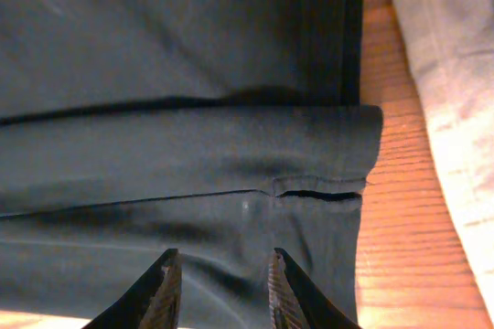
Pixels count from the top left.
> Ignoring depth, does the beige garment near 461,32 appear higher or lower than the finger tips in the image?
higher
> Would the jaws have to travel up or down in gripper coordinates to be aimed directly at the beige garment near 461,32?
up
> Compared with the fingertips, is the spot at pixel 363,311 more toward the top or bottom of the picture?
bottom
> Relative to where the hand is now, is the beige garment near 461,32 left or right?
right
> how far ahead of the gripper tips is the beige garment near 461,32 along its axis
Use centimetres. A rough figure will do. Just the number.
6
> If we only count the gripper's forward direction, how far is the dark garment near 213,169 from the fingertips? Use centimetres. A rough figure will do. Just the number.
7
